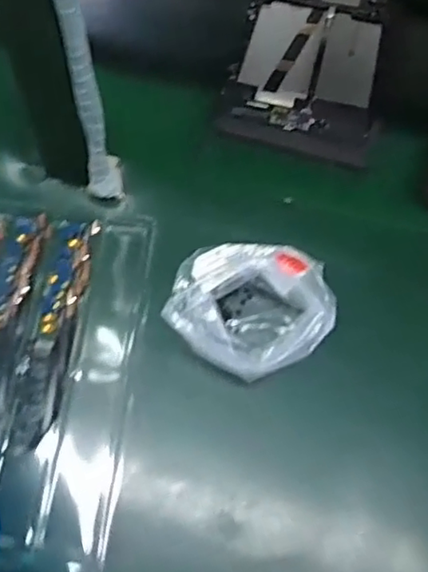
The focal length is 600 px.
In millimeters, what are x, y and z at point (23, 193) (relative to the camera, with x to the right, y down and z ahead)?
(-173, -83, 526)

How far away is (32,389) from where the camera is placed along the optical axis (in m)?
0.47

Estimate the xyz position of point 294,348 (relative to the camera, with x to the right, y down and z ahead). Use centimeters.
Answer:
(5.8, 4.4, 46.6)

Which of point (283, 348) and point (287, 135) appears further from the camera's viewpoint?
point (287, 135)

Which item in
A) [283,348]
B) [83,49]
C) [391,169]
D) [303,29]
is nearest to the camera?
[83,49]

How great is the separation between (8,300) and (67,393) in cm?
9.4

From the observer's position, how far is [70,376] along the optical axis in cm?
46.7

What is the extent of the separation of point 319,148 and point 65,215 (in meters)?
0.25

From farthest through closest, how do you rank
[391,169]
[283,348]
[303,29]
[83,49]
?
[303,29]
[391,169]
[283,348]
[83,49]

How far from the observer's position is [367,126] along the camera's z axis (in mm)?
577

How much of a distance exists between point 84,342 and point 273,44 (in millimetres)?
373

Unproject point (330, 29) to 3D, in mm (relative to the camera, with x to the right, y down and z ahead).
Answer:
(127, -277, 630)

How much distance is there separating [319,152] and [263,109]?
7.0 cm

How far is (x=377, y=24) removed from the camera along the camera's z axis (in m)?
0.63

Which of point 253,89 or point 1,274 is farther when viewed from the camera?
point 253,89

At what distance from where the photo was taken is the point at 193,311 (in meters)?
0.47

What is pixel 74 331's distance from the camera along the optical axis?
0.49 metres

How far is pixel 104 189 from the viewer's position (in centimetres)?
52.7

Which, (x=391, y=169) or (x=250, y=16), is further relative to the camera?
(x=250, y=16)

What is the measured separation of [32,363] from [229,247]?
0.594ft

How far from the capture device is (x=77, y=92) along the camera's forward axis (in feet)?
1.37

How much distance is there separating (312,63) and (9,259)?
0.36 meters

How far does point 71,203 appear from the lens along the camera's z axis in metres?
0.53
